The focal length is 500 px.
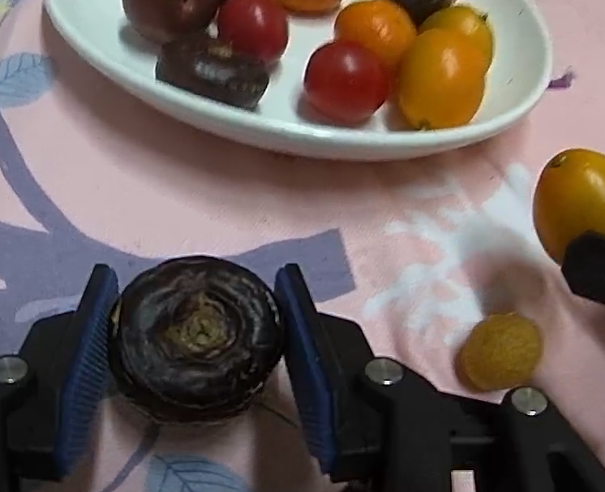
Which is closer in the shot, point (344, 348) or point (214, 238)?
point (344, 348)

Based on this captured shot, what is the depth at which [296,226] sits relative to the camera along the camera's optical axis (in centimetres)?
17.0

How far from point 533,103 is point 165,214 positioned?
145 millimetres

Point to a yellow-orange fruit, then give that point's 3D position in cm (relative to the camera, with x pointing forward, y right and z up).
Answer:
[586,206], at (12.6, 8.2, 0.7)

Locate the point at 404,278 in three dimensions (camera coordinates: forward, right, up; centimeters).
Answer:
(16.7, 3.5, -1.2)

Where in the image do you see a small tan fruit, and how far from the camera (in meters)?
[499, 349], 0.142 meters

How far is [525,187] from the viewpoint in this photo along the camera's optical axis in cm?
20.2

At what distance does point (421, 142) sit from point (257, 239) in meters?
0.061

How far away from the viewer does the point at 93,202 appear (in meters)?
0.157

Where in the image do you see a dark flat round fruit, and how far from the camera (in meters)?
[198, 331], 0.105 meters

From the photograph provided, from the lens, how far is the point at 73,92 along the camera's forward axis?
0.179 meters

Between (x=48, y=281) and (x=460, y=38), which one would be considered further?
(x=460, y=38)

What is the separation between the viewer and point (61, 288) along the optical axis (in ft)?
0.455

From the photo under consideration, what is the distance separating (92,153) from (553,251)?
159mm

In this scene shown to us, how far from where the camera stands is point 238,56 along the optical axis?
0.546ft

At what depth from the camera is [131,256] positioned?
0.150 meters

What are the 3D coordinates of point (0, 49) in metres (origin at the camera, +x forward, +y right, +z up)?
(0.179, -0.133, 0.084)

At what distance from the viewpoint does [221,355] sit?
4.09 inches

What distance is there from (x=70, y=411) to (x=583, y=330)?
6.91 inches

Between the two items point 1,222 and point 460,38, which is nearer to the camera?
point 1,222
